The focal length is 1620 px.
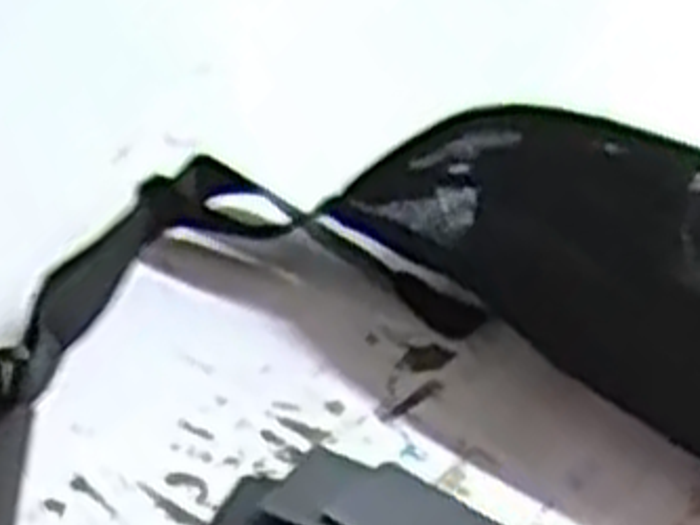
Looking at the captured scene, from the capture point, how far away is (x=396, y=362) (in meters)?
0.67

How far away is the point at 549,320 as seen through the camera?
69.3 centimetres

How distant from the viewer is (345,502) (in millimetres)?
583

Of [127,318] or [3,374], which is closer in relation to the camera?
[3,374]

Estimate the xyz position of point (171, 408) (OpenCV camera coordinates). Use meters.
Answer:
(-0.071, 0.058, 0.640)

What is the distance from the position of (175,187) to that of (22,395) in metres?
0.15

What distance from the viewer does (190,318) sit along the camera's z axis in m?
0.69

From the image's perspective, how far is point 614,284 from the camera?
672mm

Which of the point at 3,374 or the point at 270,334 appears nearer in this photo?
the point at 3,374

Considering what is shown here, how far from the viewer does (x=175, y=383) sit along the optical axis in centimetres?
65.4

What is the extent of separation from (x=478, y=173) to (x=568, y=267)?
0.06 metres

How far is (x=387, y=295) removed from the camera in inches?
27.76

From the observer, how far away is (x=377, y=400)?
65.1 centimetres

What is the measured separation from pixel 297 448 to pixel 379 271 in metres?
0.12

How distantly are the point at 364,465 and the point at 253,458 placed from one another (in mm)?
43

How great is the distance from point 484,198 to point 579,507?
156 mm

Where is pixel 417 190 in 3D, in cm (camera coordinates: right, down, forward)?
(3.0, -3.3, 73.1)

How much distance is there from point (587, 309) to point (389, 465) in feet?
0.40

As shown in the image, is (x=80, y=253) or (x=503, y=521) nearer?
(x=503, y=521)

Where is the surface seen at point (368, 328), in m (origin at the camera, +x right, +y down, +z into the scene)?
(0.008, 0.028, 0.694)

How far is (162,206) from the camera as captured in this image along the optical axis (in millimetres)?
730
